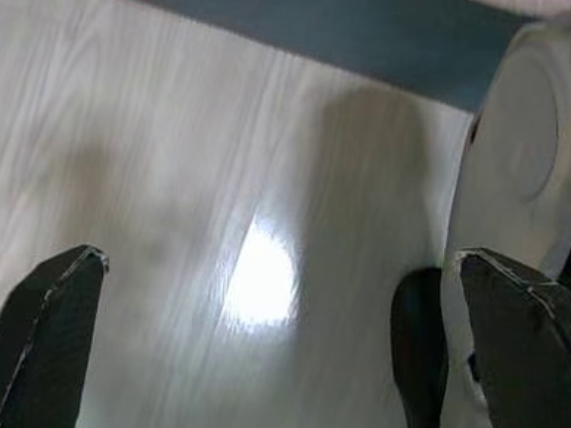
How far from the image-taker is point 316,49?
20.52 inches

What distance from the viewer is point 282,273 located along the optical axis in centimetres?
54.2

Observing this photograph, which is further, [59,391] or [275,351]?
[275,351]

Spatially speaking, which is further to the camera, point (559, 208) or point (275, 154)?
point (275, 154)

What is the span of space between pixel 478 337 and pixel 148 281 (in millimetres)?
449

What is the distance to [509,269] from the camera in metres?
0.100

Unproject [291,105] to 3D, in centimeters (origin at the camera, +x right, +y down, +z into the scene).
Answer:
(0.5, -9.9, 55.2)

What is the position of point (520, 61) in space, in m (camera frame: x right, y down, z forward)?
(0.099, -0.065, 0.261)

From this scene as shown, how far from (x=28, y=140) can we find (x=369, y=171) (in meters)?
0.305

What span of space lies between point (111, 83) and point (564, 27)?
1.263 feet

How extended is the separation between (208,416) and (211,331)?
0.240 ft

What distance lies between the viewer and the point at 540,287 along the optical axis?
0.091 meters

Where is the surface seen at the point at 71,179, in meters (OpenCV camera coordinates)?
(-0.188, -0.030, 0.517)

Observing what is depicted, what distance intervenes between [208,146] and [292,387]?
0.738 feet

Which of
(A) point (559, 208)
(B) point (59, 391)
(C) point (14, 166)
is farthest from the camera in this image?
(C) point (14, 166)

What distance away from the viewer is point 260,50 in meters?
0.550

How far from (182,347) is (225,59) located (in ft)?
0.858

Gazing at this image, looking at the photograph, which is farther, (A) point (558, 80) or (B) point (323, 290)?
(B) point (323, 290)

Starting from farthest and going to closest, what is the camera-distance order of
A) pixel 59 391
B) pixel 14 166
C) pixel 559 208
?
pixel 14 166, pixel 559 208, pixel 59 391

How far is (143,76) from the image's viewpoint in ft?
1.746

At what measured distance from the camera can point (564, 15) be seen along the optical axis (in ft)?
0.890

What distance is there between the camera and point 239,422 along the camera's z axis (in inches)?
20.56

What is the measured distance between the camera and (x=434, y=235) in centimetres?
55.8
